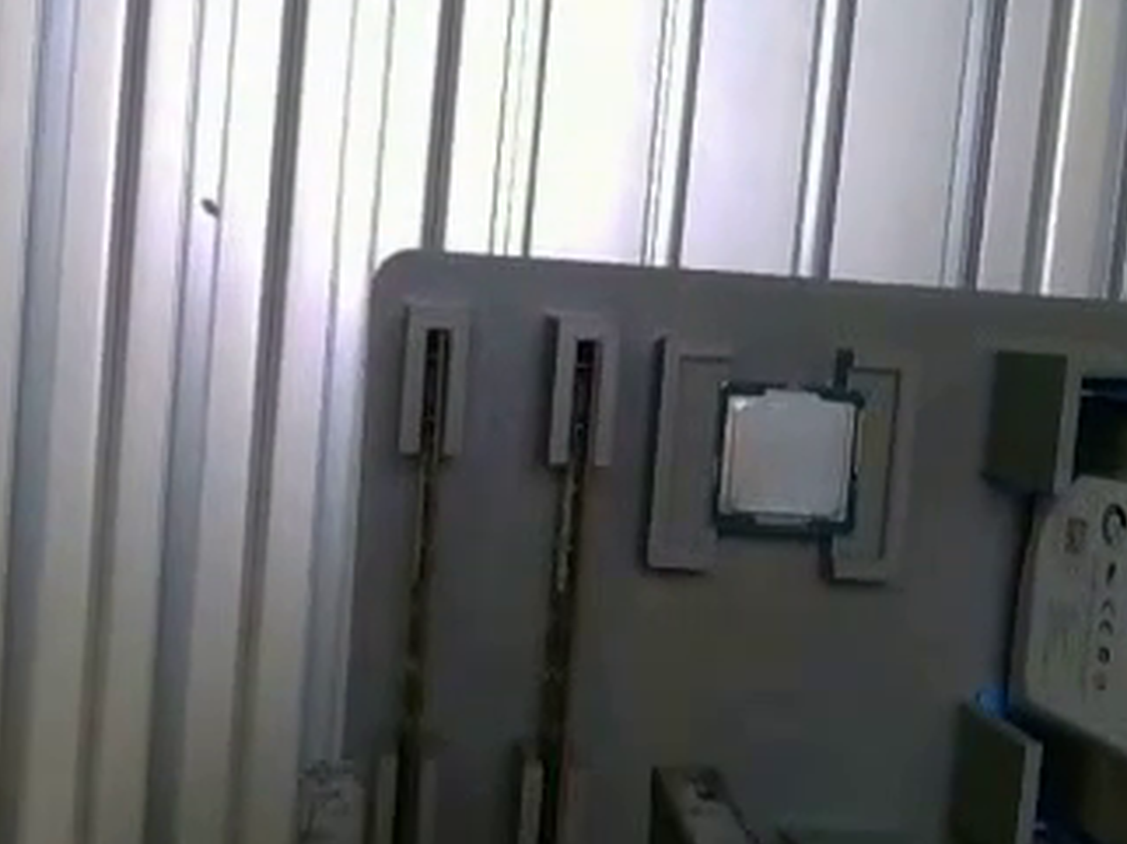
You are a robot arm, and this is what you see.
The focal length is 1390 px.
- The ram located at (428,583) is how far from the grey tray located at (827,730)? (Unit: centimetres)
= 11
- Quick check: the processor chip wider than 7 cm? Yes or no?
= no
